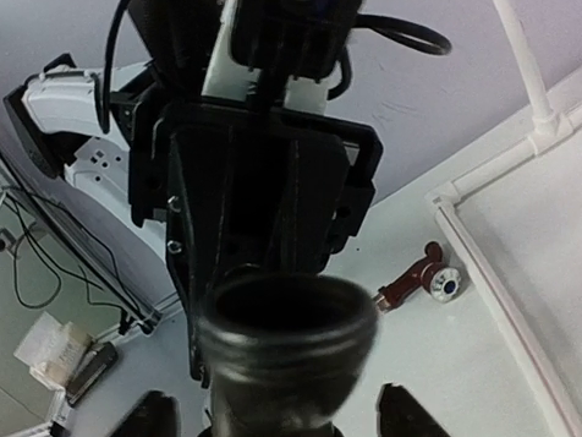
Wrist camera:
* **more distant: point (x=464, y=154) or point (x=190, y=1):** point (x=464, y=154)
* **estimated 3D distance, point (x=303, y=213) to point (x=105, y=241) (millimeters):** 643
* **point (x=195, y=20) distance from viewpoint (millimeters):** 195
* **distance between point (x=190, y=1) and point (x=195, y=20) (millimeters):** 10
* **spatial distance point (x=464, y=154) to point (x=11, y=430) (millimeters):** 2020
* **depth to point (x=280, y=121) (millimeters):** 158
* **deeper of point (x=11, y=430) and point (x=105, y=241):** point (x=11, y=430)
